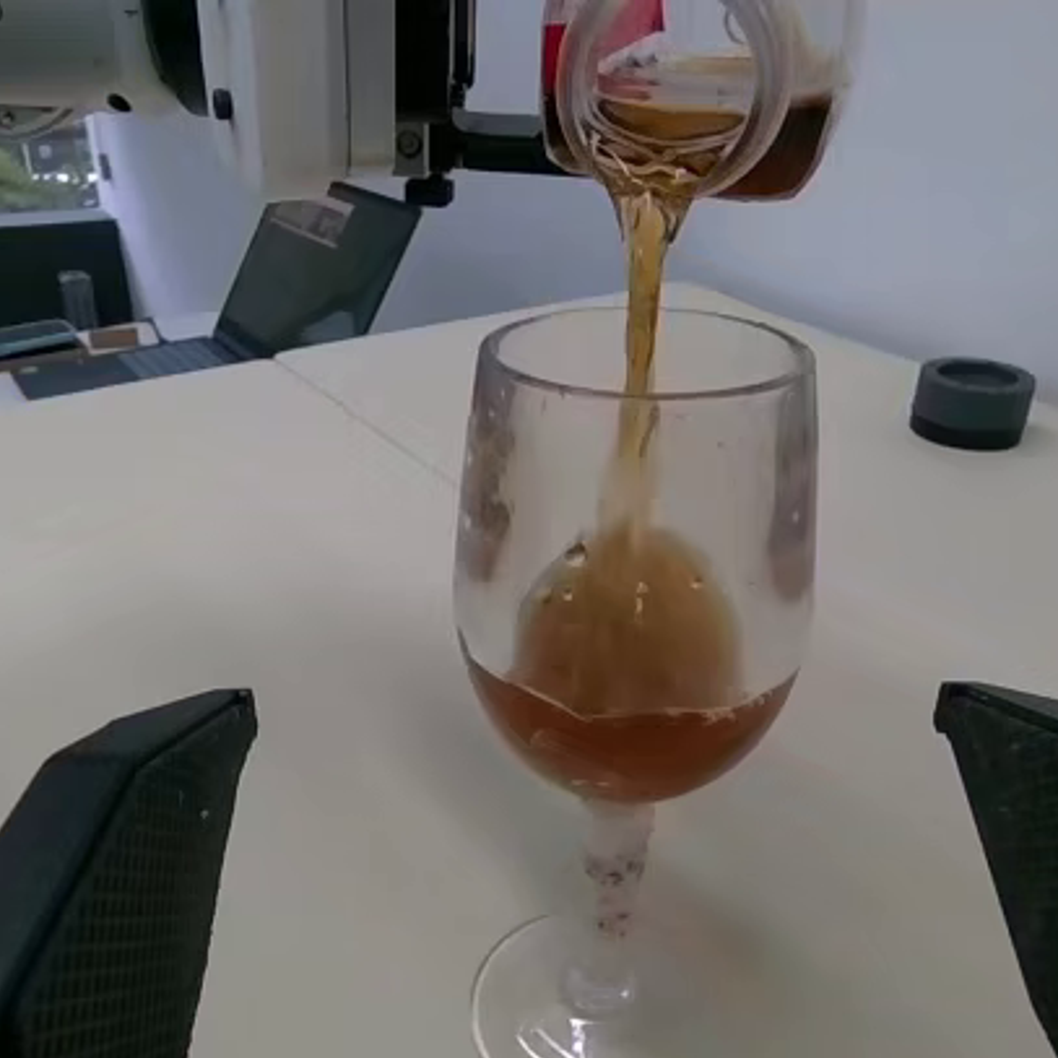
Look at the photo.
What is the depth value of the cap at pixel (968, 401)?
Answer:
approx. 58.9 centimetres
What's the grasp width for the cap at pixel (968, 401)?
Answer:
approx. 6.3 centimetres
